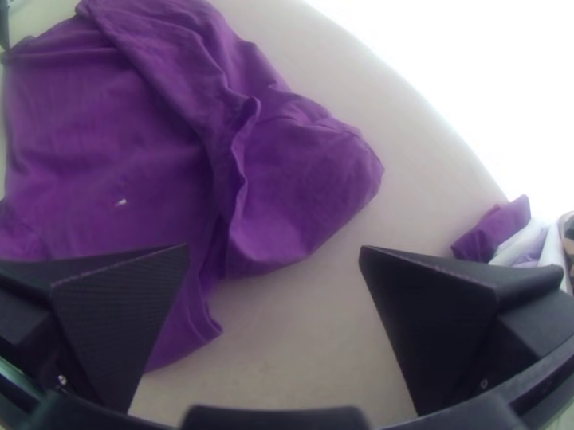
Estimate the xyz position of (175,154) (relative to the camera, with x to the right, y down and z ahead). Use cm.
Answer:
(-10.3, -5.5, 23.4)

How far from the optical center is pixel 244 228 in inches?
7.95

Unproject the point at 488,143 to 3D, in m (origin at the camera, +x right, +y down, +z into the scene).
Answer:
(0.356, -0.112, 0.373)

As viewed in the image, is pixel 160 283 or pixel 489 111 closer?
pixel 160 283

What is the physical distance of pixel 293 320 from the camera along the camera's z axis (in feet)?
0.776

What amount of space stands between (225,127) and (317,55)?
0.203m

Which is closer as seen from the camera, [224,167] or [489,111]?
[224,167]

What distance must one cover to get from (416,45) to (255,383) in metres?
0.594

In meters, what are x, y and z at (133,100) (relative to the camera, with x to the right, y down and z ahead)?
(-0.166, -0.119, 0.243)

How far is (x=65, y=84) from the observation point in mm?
233

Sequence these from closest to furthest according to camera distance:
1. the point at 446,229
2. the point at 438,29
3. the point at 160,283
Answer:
the point at 160,283, the point at 446,229, the point at 438,29

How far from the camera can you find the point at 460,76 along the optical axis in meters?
0.443

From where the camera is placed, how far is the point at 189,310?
0.642ft

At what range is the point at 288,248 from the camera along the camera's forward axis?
0.213 meters

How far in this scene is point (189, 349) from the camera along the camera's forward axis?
0.195 metres

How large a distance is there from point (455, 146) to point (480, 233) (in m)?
0.150

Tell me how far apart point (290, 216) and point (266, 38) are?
0.880 ft

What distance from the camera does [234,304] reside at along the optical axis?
0.230 m

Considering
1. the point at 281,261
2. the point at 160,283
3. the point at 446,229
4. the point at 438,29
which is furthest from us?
the point at 438,29

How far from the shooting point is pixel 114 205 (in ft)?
0.698

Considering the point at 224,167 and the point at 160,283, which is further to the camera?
the point at 224,167

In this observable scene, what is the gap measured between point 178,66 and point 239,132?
0.136 meters

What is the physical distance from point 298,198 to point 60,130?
0.264 metres
